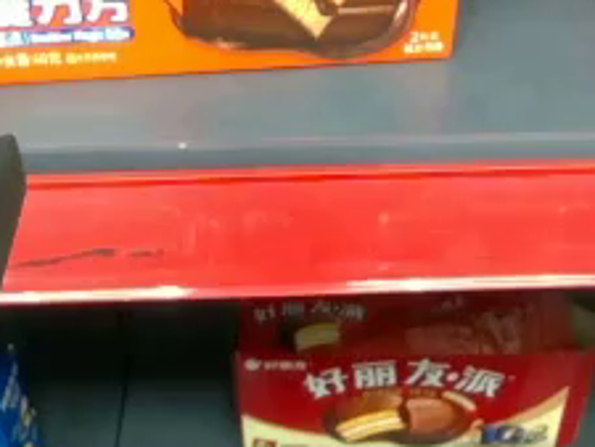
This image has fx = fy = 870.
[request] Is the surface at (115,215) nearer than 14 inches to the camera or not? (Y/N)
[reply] Y.
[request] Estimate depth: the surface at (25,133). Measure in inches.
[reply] I'd say 11.3 inches.
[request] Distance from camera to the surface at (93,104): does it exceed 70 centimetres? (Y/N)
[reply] N.
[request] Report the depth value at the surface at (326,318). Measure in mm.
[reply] I'd say 640 millimetres.
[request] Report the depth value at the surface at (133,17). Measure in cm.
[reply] It's roughly 30.4 centimetres from the lens.
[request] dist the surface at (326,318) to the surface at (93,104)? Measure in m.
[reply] It's about 0.367 metres.
